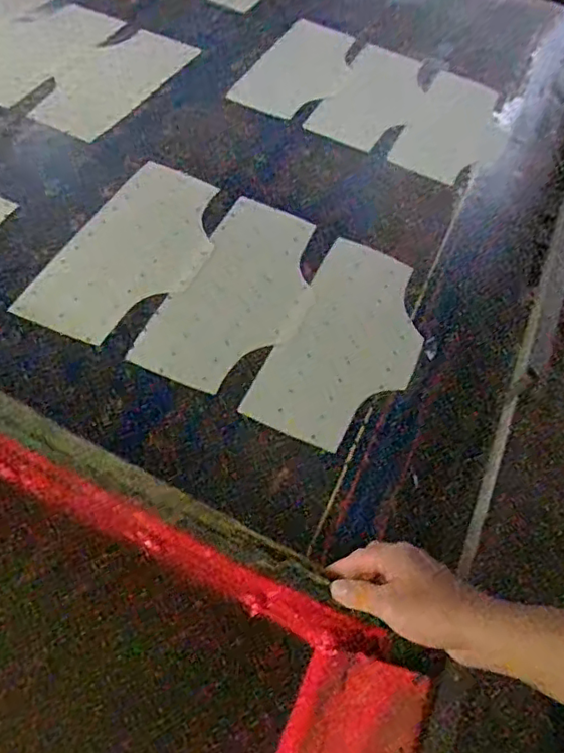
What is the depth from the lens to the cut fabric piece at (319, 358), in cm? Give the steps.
Edge pixels: (400, 261), (297, 439)
Actual size parallel to the image plane ≈ 25.8 cm
Size in the image = √((400 - 297)² + (439 - 261)²) = 206 px
Focal length ≈ 590 px
Distance from the camera = focal length × actual size / size in the image = 590 × 25.8 / 206 = 73.9 cm
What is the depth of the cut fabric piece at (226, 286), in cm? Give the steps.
Edge pixels: (297, 217), (176, 382)
Actual size parallel to the image plane ≈ 26.2 cm
Size in the image = √((297 - 176)² + (382 - 217)²) = 205 px
Distance from the camera = focal length × actual size / size in the image = 590 × 26.2 / 205 = 75.4 cm
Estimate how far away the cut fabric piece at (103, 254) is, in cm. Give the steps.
Edge pixels: (204, 182), (59, 333)
Actual size parallel to the image plane ≈ 27.3 cm
Size in the image = √((204 - 59)² + (333 - 182)²) = 209 px
Distance from the camera = focal length × actual size / size in the image = 590 × 27.3 / 209 = 77.1 cm
